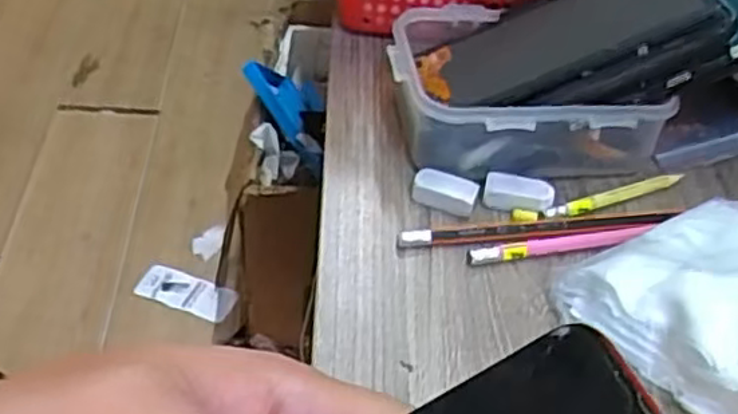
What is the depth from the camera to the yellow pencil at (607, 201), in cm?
43.3
